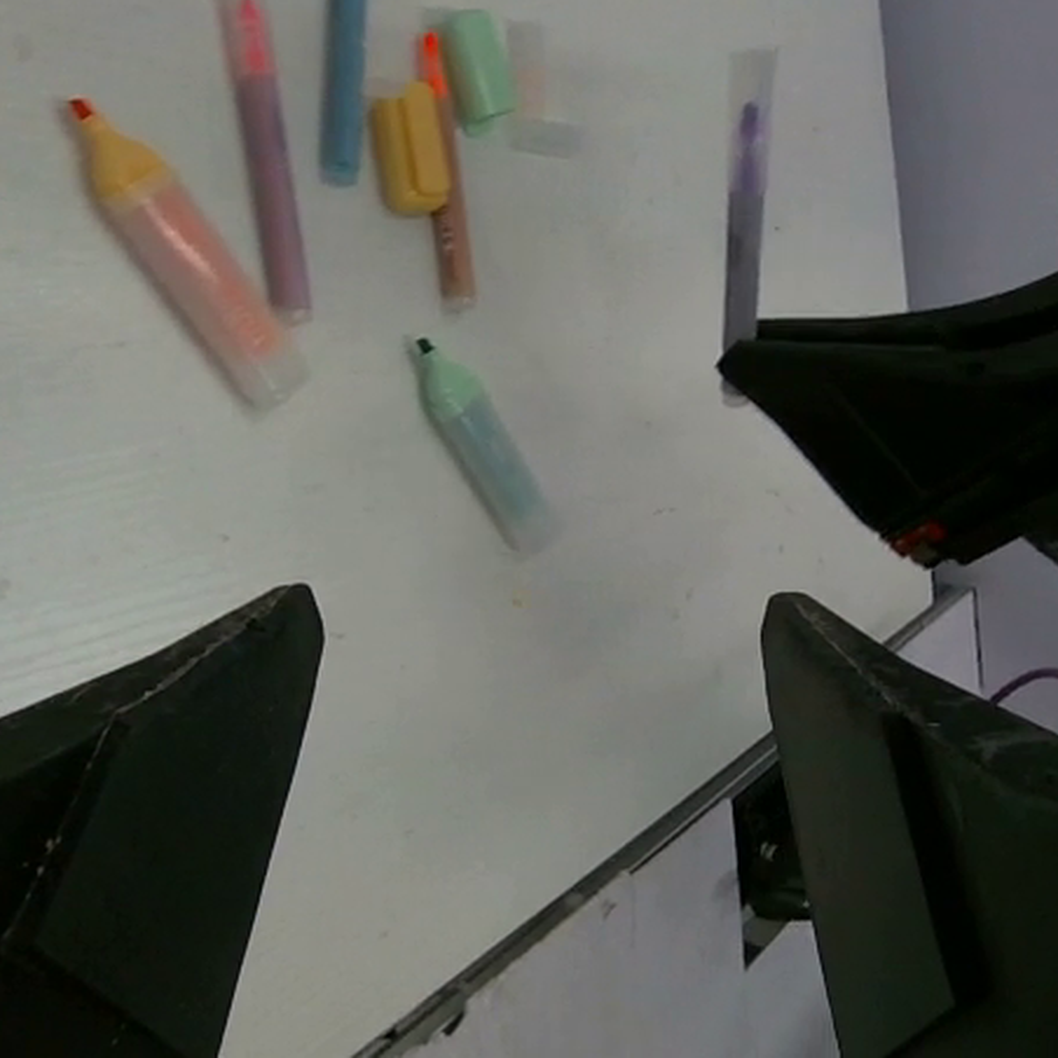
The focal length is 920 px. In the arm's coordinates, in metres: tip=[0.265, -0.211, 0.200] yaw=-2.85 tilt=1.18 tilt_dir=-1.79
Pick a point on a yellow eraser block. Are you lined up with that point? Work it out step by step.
Yellow eraser block: pixel (408, 122)
Spot straight below the gripper: (82, 585)
Gap right in the image ≈ 0.098 m
Gap up in the image ≈ 0.167 m
Image right, in the arm's axes = (cos(yaw), sin(yaw)) = (cos(-2.85), sin(-2.85)) = (-0.958, -0.287)
Image up, in the arm's axes = (-sin(yaw), cos(yaw)) = (0.287, -0.958)
Move = gap right * image right + gap up * image up = 0.098 * (-0.958, -0.287) + 0.167 * (0.287, -0.958) = (-0.046, -0.188) m
New position = tip + move = (0.265, -0.211) + (-0.046, -0.188) = (0.219, -0.399) m
Length of the move = sqrt((-0.046)^2 + (-0.188)^2) = 0.194 m
Lined up (within 0.02 m)? 0.194 >= 0.02, so no
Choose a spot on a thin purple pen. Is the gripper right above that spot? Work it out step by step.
Thin purple pen: pixel (256, 122)
Spot straight below the gripper: (82, 585)
Gap right in the image ≈ 0.044 m
Gap up in the image ≈ 0.151 m
Image right, in the arm's axes = (cos(yaw), sin(yaw)) = (cos(-2.85), sin(-2.85)) = (-0.958, -0.287)
Image up, in the arm's axes = (-sin(yaw), cos(yaw)) = (0.287, -0.958)
Move = gap right * image right + gap up * image up = 0.044 * (-0.958, -0.287) + 0.151 * (0.287, -0.958) = (0.001, -0.157) m
New position = tip + move = (0.265, -0.211) + (0.001, -0.157) = (0.266, -0.368) m
Length of the move = sqrt(0.001^2 + (-0.157)^2) = 0.157 m
Lined up (within 0.02 m)? 0.157 >= 0.02, so no
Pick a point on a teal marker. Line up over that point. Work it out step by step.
Teal marker: pixel (455, 396)
Spot straight below the gripper: (82, 585)
Gap right in the image ≈ 0.130 m
Gap up in the image ≈ 0.071 m
Image right, in the arm's axes = (cos(yaw), sin(yaw)) = (cos(-2.85), sin(-2.85)) = (-0.958, -0.287)
Image up, in the arm's axes = (-sin(yaw), cos(yaw)) = (0.287, -0.958)
Move = gap right * image right + gap up * image up = 0.130 * (-0.958, -0.287) + 0.071 * (0.287, -0.958) = (-0.104, -0.105) m
New position = tip + move = (0.265, -0.211) + (-0.104, -0.105) = (0.161, -0.316) m
Length of the move = sqrt((-0.104)^2 + (-0.105)^2) = 0.148 m
Already lined up (within 0.02 m)? 0.148 >= 0.02, so no
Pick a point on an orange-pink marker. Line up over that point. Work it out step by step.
Orange-pink marker: pixel (143, 197)
Spot straight below the gripper: (82, 585)
Gap right in the image ≈ 0.007 m
Gap up in the image ≈ 0.114 m
Image right, in the arm's axes = (cos(yaw), sin(yaw)) = (cos(-2.85), sin(-2.85)) = (-0.958, -0.287)
Image up, in the arm's axes = (-sin(yaw), cos(yaw)) = (0.287, -0.958)
Move = gap right * image right + gap up * image up = 0.007 * (-0.958, -0.287) + 0.114 * (0.287, -0.958) = (0.026, -0.111) m
New position = tip + move = (0.265, -0.211) + (0.026, -0.111) = (0.291, -0.322) m
Length of the move = sqrt(0.026^2 + (-0.111)^2) = 0.114 m
Already lined up (within 0.02 m)? 0.114 >= 0.02, so no
